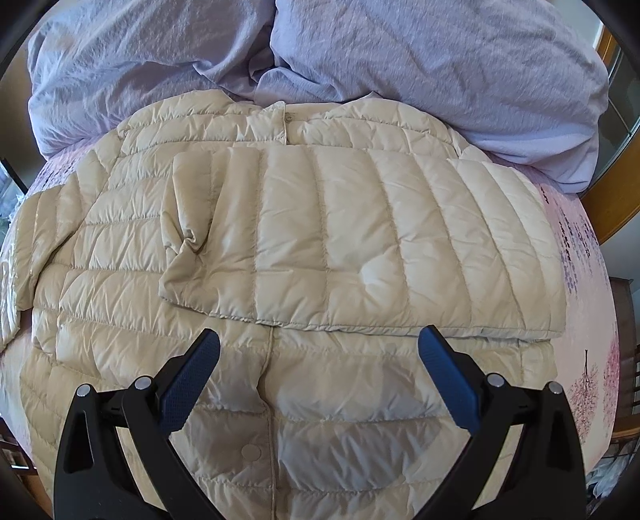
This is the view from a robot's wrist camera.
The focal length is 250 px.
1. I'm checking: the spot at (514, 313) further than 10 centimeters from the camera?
yes
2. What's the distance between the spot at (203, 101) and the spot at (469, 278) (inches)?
12.2 inches
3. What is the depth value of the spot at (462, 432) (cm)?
10.9 centimeters
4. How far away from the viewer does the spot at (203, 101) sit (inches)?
8.4 inches
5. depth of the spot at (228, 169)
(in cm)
17.9 centimeters
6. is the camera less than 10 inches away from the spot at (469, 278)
yes
